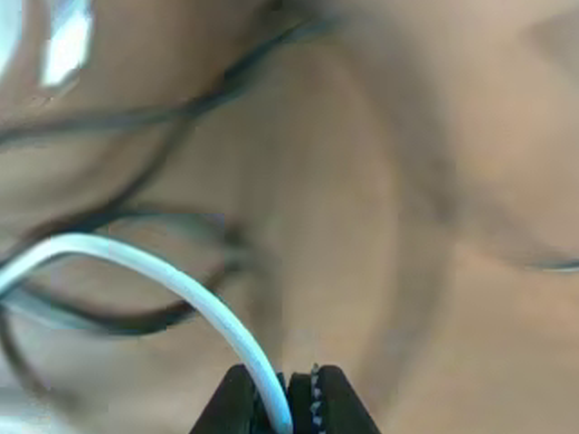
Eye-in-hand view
Looking through the camera, the spot at (458,351) is about 29.6cm away.
In the comparison between the spot at (250,319) and the spot at (518,246), the closer to the camera is the spot at (250,319).
In this image, the depth of the spot at (114,405) is roughly 22.2cm.
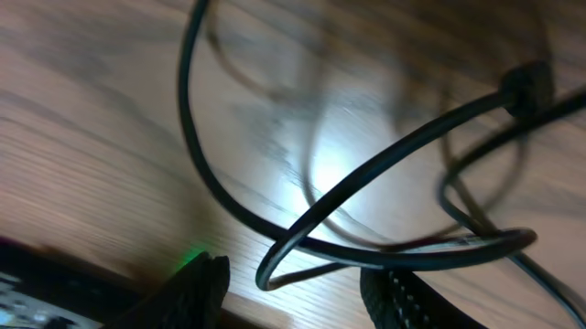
Looking through the camera, the spot at (27,228) is about 21.4cm away.
In the comparison between the spot at (364,316) and the spot at (175,69), the closer to the camera is the spot at (175,69).
In this image, the depth of the spot at (27,241) is roughly 22.3cm.
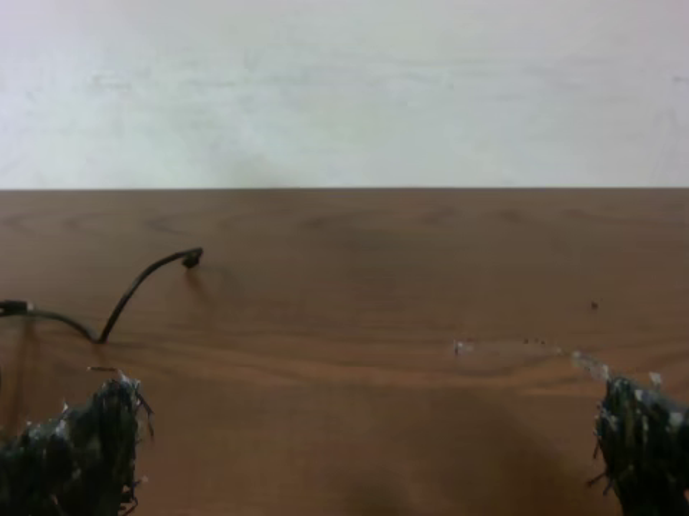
Looking through the camera, the spot at (230,310) is about 40.4cm away.
In the comparison between the spot at (580,283) and the spot at (464,98), the closer to the camera is the spot at (580,283).
In this image, the depth of the spot at (73,247) is roughly 52.0cm.
